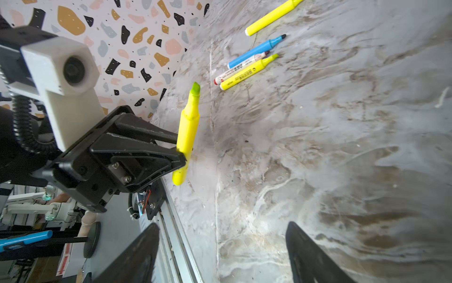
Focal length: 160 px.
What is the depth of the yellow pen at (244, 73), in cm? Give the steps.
Physical span ≈ 12.0 cm
Edges: (220, 87), (278, 55)
Span in the image = √((278 - 220)² + (87 - 55)²) = 66 px
Depth = focal length × physical span / span in the image = 160 × 12.0 / 66 = 29.1 cm
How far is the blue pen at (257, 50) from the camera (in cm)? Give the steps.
Physical span ≈ 11.6 cm
Edges: (228, 66), (285, 36)
Span in the image = √((285 - 228)² + (66 - 36)²) = 64 px
Depth = focal length × physical span / span in the image = 160 × 11.6 / 64 = 29.0 cm
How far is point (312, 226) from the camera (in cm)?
16.0
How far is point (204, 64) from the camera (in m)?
0.443
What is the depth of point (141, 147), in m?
0.144
